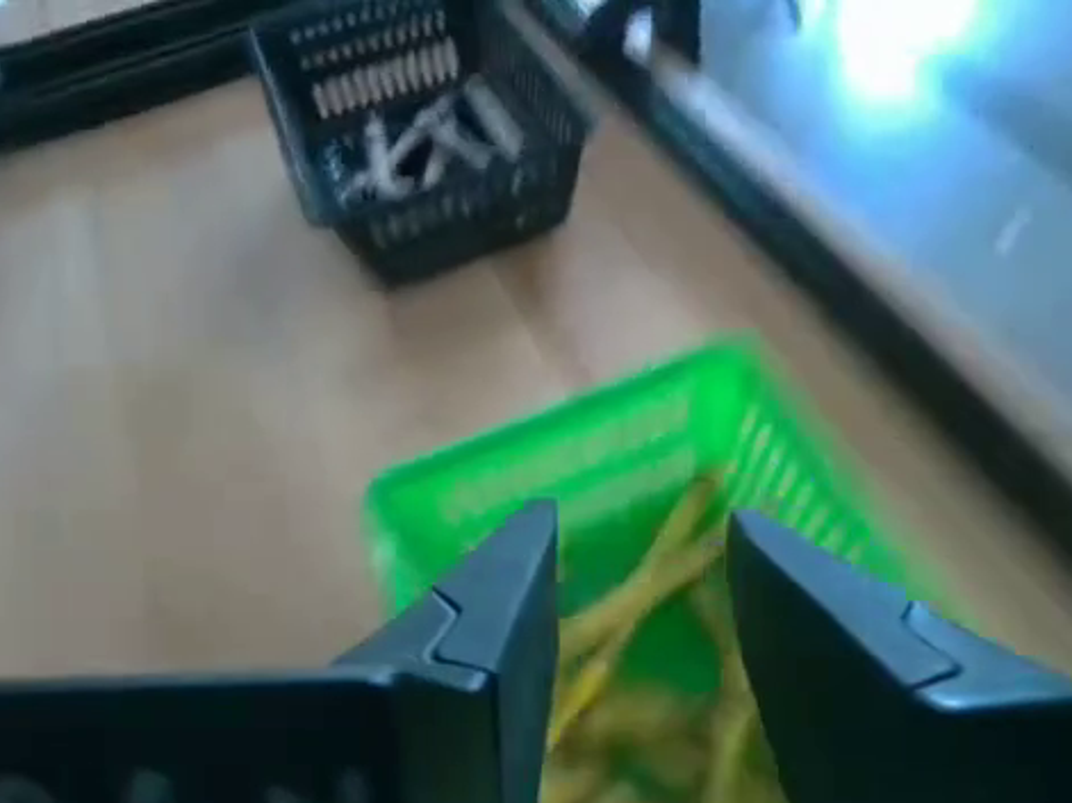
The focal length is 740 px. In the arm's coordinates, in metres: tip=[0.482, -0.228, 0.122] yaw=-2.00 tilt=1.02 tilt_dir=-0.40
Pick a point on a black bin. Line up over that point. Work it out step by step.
Black bin: at (422, 137)
Where the gripper would land: (653, 725)
Gap right in the picture ~ -0.097 m
Gap up in the picture ~ 0.269 m
Picture right, in the arm's axes = (cos(yaw), sin(yaw)) = (cos(-2.00), sin(-2.00)) = (-0.416, -0.909)
Picture up, in the arm's axes = (-sin(yaw), cos(yaw)) = (0.909, -0.416)
Move = gap right * picture right + gap up * picture up = -0.097 * (-0.416, -0.909) + 0.269 * (0.909, -0.416) = (0.285, -0.024) m
New position = tip + move = (0.482, -0.228) + (0.285, -0.024) = (0.767, -0.252) m
Distance to move = sqrt(0.285**2 + (-0.024)**2) = 0.286 m
Lined up to begin with (within 0.02 m)? 0.286 >= 0.02, so no
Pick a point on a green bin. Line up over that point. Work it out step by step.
Green bin: at (536, 465)
Where the gripper would land: (653, 725)
Gap right in the picture ~ -0.030 m
Gap up in the picture ~ 0.064 m
Picture right, in the arm's axes = (cos(yaw), sin(yaw)) = (cos(-2.00), sin(-2.00)) = (-0.416, -0.909)
Picture up, in the arm's axes = (-sin(yaw), cos(yaw)) = (0.909, -0.416)
Move = gap right * picture right + gap up * picture up = -0.030 * (-0.416, -0.909) + 0.064 * (0.909, -0.416) = (0.071, 0.001) m
New position = tip + move = (0.482, -0.228) + (0.071, 0.001) = (0.553, -0.227) m
Distance to move = sqrt(0.071**2 + 0.001**2) = 0.071 m
Lined up to begin with (within 0.02 m)? 0.071 >= 0.02, so no
